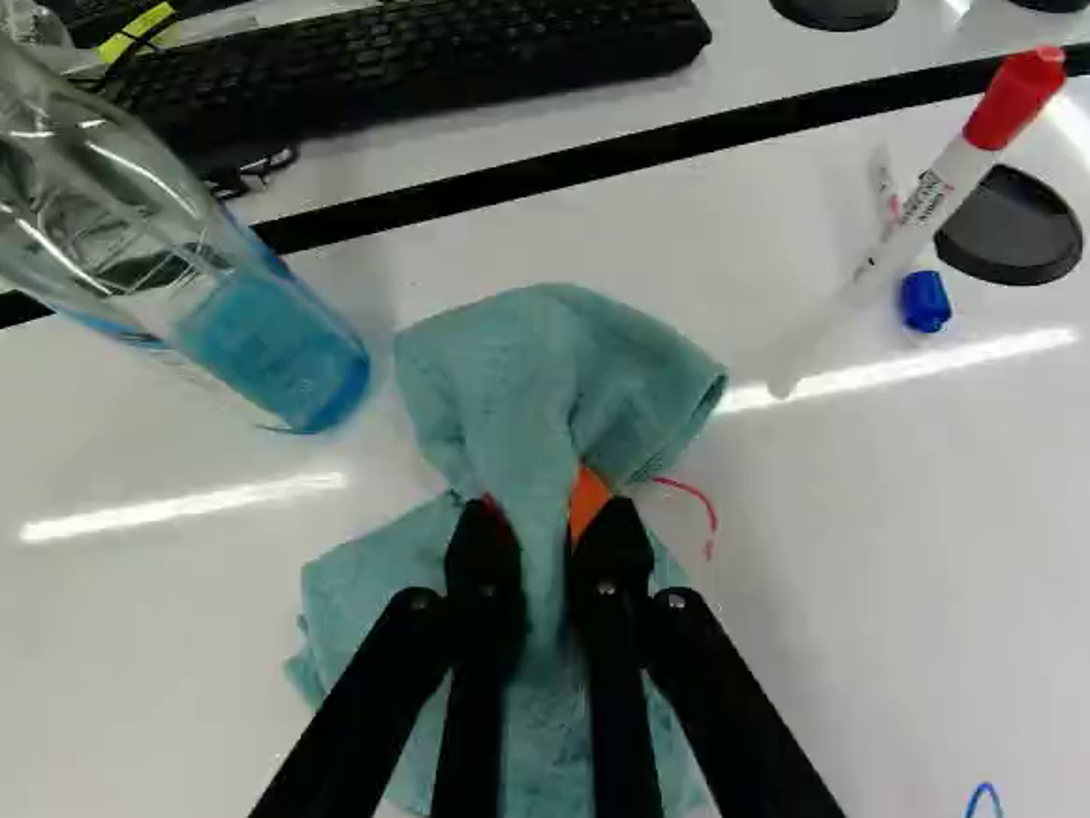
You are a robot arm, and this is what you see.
> Guess how far the small blue cap at (925, 301) is from the lens. Tell me briefly.
It's roughly 21.2 cm from the lens.
> Is it the green towel at (557, 365) or the black keyboard at (435, 53) that's closer to the camera? Tell me briefly.
I'd say the green towel.
> Please identify which of the round black disc at (1012, 232) and the bottle at (273, 337) is nearest the camera. Tell me briefly.
The bottle is the nearer one.
